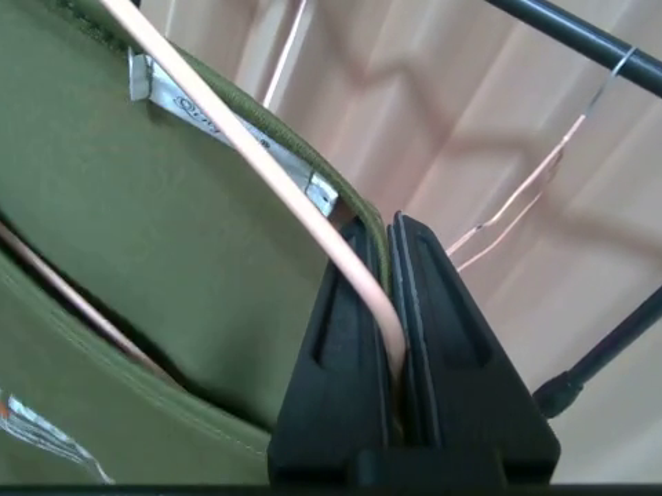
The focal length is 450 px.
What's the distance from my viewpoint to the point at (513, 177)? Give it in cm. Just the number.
56.6

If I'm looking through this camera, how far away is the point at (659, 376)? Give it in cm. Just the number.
60.9

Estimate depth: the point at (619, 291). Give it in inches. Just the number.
22.5

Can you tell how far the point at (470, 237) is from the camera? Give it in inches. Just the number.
24.8

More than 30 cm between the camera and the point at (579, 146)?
Yes.

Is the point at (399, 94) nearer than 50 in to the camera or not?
Yes.

